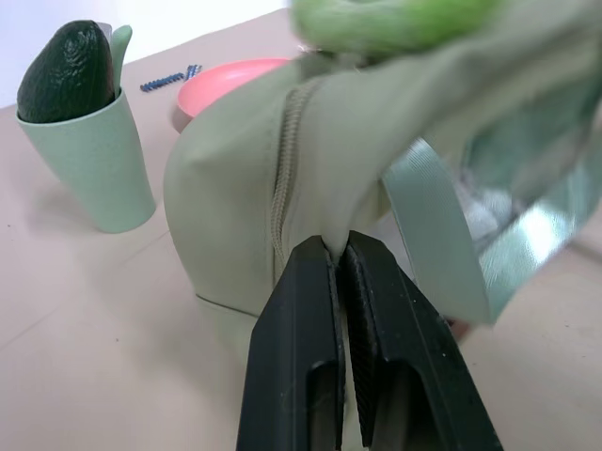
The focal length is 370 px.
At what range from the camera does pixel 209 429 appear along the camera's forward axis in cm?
18.9

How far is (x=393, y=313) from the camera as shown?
65 mm

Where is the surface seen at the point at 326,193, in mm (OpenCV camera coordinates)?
(6, -9, 100)

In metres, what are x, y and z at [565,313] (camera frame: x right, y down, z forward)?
(0.163, 0.055, 0.228)

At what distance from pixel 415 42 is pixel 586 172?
135 millimetres

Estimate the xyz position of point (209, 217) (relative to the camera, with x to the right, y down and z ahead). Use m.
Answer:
(-0.033, -0.003, 0.130)

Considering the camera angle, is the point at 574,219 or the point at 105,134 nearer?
the point at 574,219

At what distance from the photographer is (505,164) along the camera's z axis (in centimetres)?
16.4

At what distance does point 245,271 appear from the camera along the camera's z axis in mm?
135

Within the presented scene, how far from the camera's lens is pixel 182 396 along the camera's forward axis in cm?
20.2

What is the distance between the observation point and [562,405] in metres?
0.189

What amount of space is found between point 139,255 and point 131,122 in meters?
0.101

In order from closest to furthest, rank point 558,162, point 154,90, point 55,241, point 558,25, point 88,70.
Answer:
point 558,25, point 558,162, point 88,70, point 55,241, point 154,90

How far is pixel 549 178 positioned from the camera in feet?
0.588

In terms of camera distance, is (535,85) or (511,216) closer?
(535,85)

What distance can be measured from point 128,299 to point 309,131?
0.685 ft

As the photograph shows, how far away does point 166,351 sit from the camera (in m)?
0.223

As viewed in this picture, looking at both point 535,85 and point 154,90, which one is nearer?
point 535,85

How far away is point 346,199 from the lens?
9.5cm

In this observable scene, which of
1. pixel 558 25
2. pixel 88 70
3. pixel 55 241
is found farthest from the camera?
pixel 55 241

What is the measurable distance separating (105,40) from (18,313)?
191 millimetres

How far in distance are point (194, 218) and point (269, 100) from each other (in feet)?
0.161

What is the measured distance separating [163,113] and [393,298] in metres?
0.463
